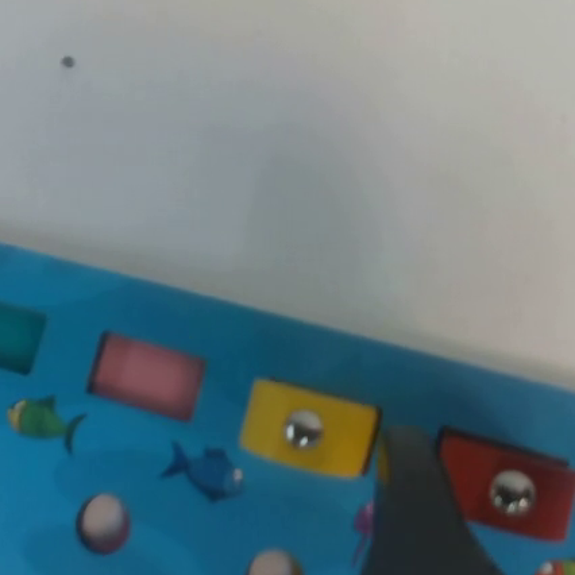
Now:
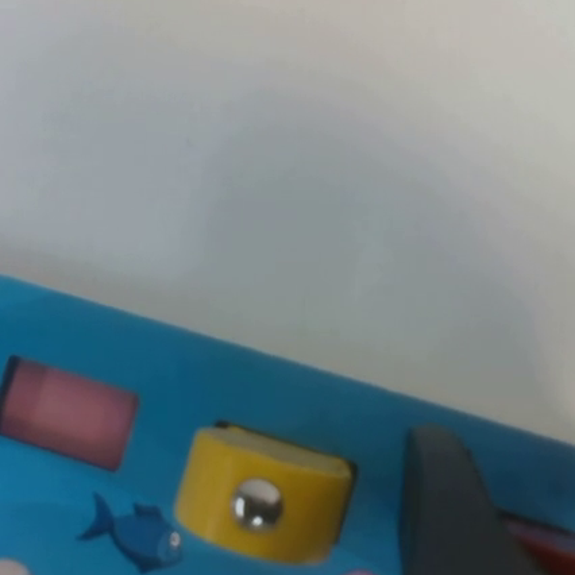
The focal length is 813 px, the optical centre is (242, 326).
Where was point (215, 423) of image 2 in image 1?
[268, 377]
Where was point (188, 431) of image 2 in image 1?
[246, 385]
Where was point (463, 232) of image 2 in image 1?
[469, 218]
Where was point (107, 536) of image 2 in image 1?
[183, 474]
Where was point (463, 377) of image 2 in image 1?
[472, 337]
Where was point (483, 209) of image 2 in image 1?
[486, 198]
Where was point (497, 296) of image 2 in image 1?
[499, 270]
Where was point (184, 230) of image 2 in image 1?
[236, 225]
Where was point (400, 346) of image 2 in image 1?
[418, 314]
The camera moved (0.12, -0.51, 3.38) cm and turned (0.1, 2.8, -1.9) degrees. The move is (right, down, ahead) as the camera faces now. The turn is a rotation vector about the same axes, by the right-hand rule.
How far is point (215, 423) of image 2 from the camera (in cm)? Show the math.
Same point in image 1: (268, 377)
Lens distortion: small
Without the rotation = (268, 377) rotated by (-0.1, -2.8, 1.9) degrees = (227, 379)
Disparity in y = 379 - 423 = -44 px
Pixels from centre = 379 - 326 = 53 px
Depth = (focal length * move down - pixels from centre * move ahead) / disparity = (813 * (-0.51) - 53 * 3.38) / (-44) = (-414.63 - 179.14) / (-44) = -593.77 / (-44) = 13.5 cm
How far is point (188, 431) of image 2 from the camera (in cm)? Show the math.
Same point in image 1: (246, 385)
Lens distortion: small
Without the rotation = (246, 385) rotated by (-0.1, -2.8, 1.9) degrees = (204, 386)
Disparity in y = 386 - 431 = -45 px
Pixels from centre = 386 - 326 = 60 px
Depth = (focal length * move down - pixels from centre * move ahead) / disparity = (813 * (-0.51) - 60 * 3.38) / (-45) = (-414.63 - 202.8) / (-45) = -617.43 / (-45) = 13.7 cm
